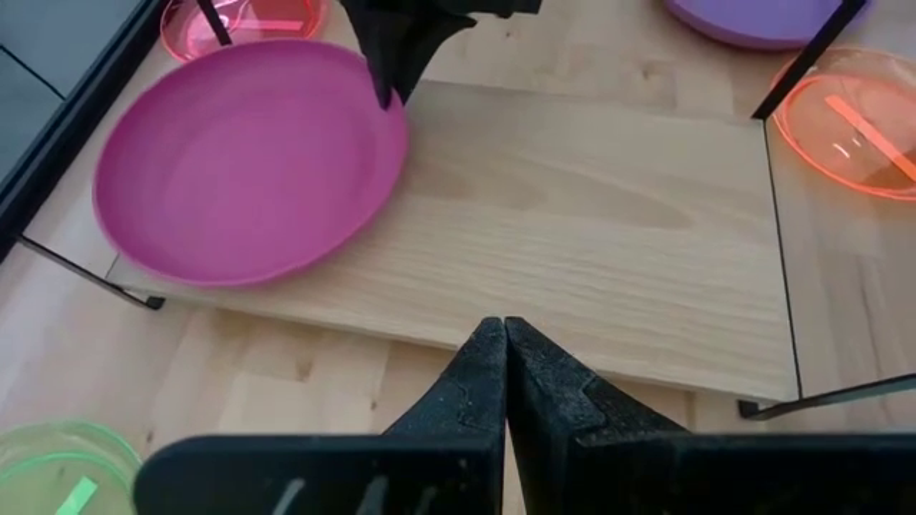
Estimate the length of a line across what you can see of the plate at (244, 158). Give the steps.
Actual size: about 19.0 cm
Edge pixels: (101, 225), (398, 100)
Size in pixels = sqrt((398 - 101)^2 + (225 - 100)^2) = 322 px
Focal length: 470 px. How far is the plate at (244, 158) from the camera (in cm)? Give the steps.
Distance from the camera = focal length * actual size / size in pixels = 470 * 19.0 / 322 = 27.7 cm
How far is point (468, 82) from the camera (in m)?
0.40
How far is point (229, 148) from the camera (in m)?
0.31
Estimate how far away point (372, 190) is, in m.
0.29
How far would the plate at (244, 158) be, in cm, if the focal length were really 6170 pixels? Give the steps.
Distance from the camera = focal length * actual size / size in pixels = 6170 * 19.0 / 322 = 364.1 cm
